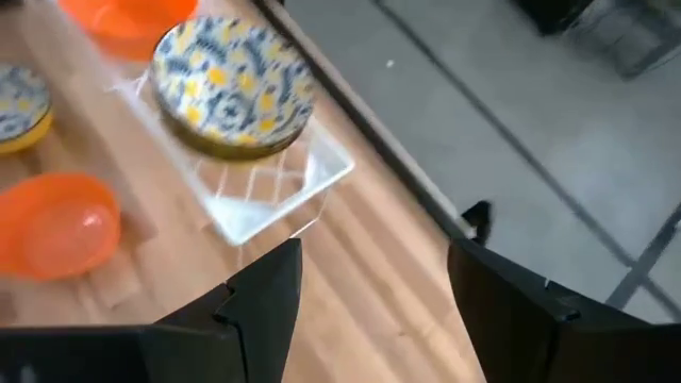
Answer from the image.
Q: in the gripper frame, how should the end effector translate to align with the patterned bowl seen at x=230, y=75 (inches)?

4.5 inches left / 1.8 inches up

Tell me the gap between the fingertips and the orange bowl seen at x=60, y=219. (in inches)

17.6 inches

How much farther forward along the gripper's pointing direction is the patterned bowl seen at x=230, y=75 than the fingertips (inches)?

8.7 inches

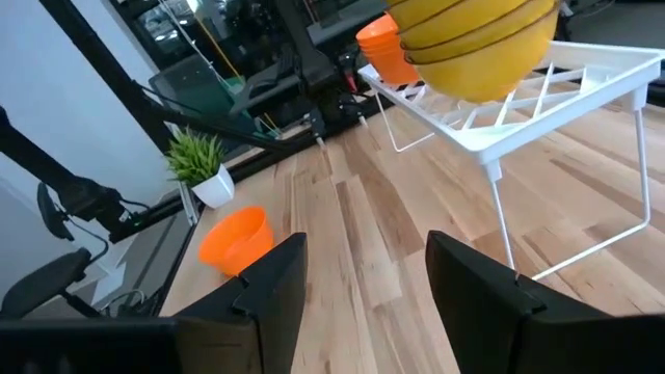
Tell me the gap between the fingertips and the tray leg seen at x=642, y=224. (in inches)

12.3 inches

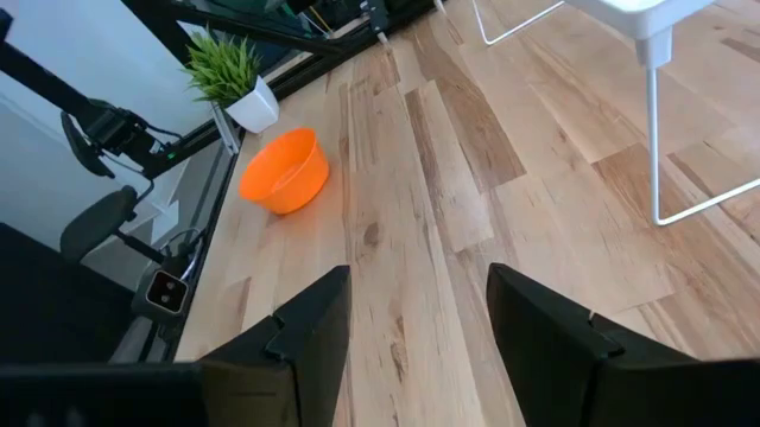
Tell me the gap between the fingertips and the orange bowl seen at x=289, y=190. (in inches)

14.2 inches

